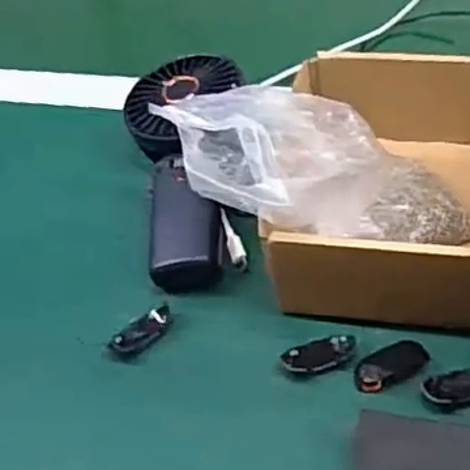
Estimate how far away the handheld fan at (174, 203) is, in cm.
52.9
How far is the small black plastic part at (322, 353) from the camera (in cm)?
44.4
